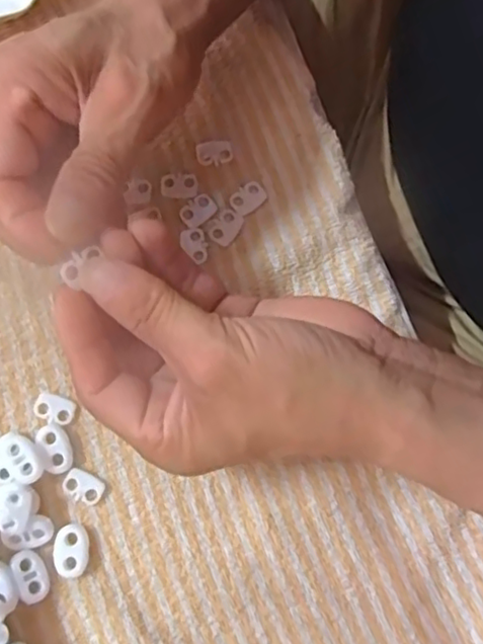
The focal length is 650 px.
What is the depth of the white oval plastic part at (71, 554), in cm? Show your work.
Opposite edges: (71, 523), (71, 579)
Actual size ~ 2.5 cm
Size in the image = 579 - 523 = 56 px
Depth = focal length * actual size / size in the image = 650 * 2.5 / 56 = 29.0 cm
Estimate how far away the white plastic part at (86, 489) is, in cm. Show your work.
Opposite edges: (63, 478), (102, 497)
Actual size ~ 2.0 cm
Size in the image = sqrt((102 - 63)**2 + (497 - 478)**2) = 43 px
Depth = focal length * actual size / size in the image = 650 * 2.0 / 43 = 30.2 cm
